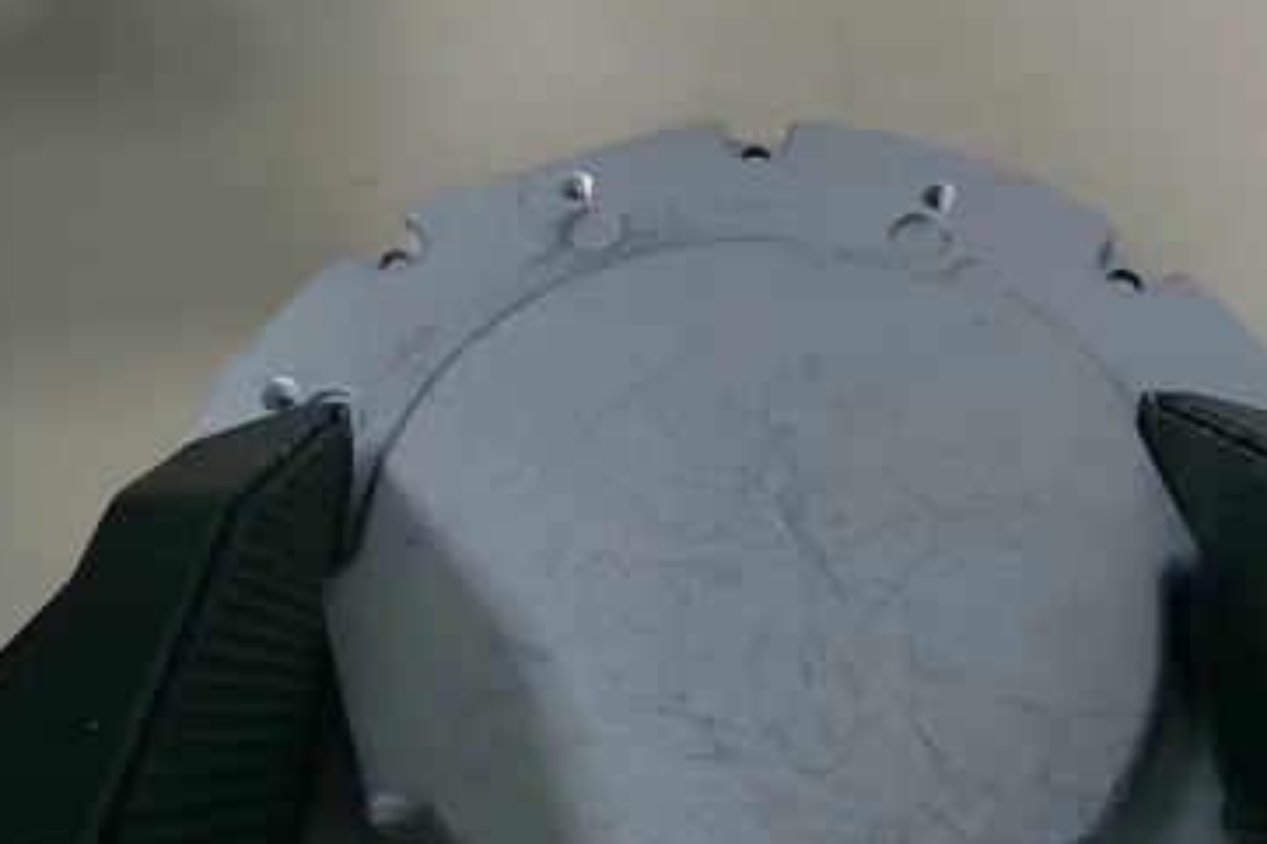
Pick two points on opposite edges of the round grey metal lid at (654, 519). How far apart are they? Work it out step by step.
Physical size ≈ 6.7 cm
Edges: (254, 353), (1150, 725)
Size in the image = √((1150 - 254)² + (725 - 353)²) = 970 px
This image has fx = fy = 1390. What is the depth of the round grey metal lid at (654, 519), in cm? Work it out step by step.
Distance from the camera = focal length · physical size / size in the image = 1390 · 6.7 / 970 = 9.6 cm
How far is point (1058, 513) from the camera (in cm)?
9.2
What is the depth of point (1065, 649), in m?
0.087
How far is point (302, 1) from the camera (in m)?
0.175
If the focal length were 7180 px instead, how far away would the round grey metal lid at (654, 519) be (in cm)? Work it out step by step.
Distance from the camera = focal length · physical size / size in the image = 7180 · 6.7 / 970 = 49.6 cm
